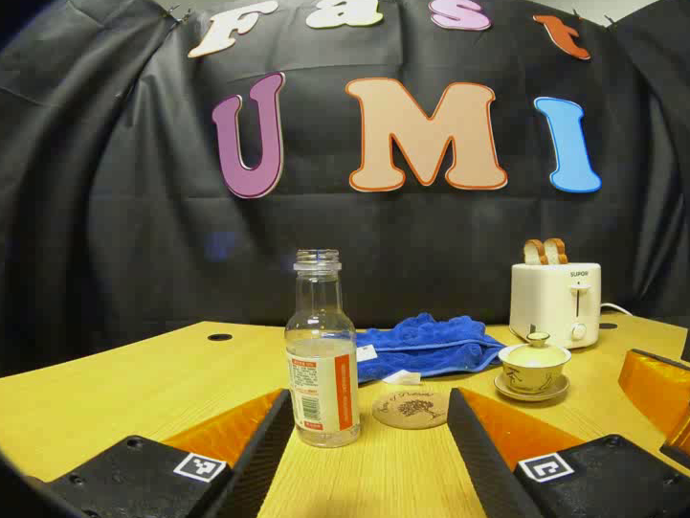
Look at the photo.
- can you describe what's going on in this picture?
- a gripper with orange and black fingers is reaching over a light wooden table. on the table are a clear bottle, a round coaster, a blue towel, a lidded tea cup on a saucer and a white toaster with bread in it. behind it all hangs a black cloth with colorful letters on it.
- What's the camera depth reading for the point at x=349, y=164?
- 0.664 meters.
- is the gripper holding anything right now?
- no, it looks empty
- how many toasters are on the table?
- there's one toaster.
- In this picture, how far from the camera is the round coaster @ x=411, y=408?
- 0.317 meters.
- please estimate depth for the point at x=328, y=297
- 0.251 meters.
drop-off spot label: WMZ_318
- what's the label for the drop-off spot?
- WMZ_318
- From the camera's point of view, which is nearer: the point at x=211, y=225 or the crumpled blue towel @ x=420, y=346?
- The crumpled blue towel @ x=420, y=346.
